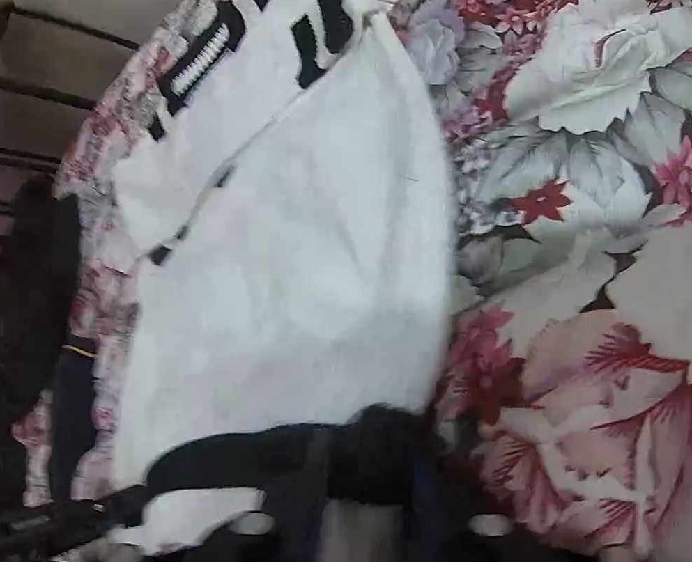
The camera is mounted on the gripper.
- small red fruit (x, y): no small red fruit visible
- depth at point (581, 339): 9.1 centimetres
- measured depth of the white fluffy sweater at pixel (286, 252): 24.5 centimetres
